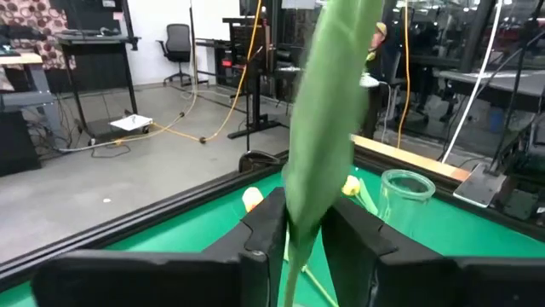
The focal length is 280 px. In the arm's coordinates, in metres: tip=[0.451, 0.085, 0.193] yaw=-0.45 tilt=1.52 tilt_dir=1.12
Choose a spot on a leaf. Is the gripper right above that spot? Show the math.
Leaf: pixel (304, 217)
Where the gripper would land: below the image
Offset right in the image ≈ -0.003 m
Offset up in the image ≈ -0.025 m (measured in the arm's xy plane; from this camera angle, the point appears above the landing spot)
Image right, in the arm's axes = (cos(yaw), sin(yaw)) = (cos(-0.45), sin(-0.45)) = (0.900, -0.435)
Image up, in the arm's axes = (-sin(yaw), cos(yaw)) = (0.435, 0.900)
Move = offset right × image right + offset up × image up = -0.003 × (0.900, -0.435) + (-0.025) × (0.435, 0.900) = (-0.014, -0.021) m
New position = tip + move = (0.451, 0.085) + (-0.014, -0.021) = (0.437, 0.064) m
Length of the move = √((-0.014)² + (-0.021)²) = 0.025 m
Lined up (within 0.02 m)? 0.025 ≥ 0.02, so no
